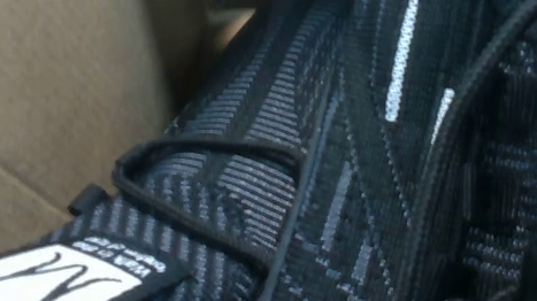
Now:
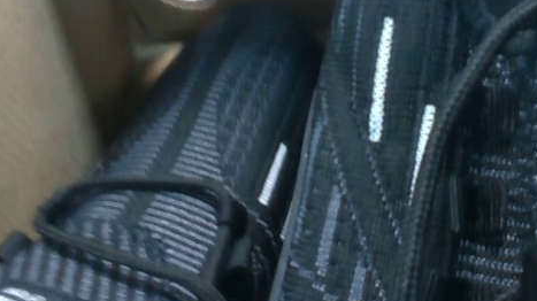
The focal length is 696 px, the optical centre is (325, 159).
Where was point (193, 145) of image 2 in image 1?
[271, 106]
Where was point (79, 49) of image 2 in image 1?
[155, 10]
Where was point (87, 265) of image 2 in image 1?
[166, 221]
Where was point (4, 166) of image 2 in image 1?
[81, 120]
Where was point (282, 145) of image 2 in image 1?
hidden
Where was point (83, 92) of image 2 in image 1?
[157, 53]
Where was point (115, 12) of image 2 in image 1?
out of view
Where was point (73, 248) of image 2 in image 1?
[151, 202]
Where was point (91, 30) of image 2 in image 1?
out of view
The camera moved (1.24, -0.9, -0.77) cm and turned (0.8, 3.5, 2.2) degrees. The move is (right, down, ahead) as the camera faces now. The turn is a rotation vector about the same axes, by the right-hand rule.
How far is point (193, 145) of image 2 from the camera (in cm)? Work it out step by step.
In image 1: (271, 106)
Lens distortion: small
Corrected for the turn = (271, 106) rotated by (-0.8, -3.5, -2.2) degrees = (226, 118)
Parallax in x = 226 - 193 = 33 px
Pixels from centre = 226 - 325 = -99 px
Depth = (focal length * move right - pixels from centre * move ahead) / parallax = (696 * 1.24 - (-99) * (-0.77)) / 33 = (863.04 - 76.23) / 33 = 786.81 / 33 = 23.8 cm
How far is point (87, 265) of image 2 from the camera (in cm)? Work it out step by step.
In image 1: (166, 221)
Lens distortion: small
Corrected for the turn = (166, 221) rotated by (-0.8, -3.5, -2.2) degrees = (123, 239)
Parallax in x = 123 - 87 = 36 px
Pixels from centre = 123 - 325 = -202 px
Depth = (focal length * move right - pixels from centre * move ahead) / parallax = (696 * 1.24 - (-202) * (-0.77)) / 36 = (863.04 - 155.54) / 36 = 707.5 / 36 = 19.7 cm
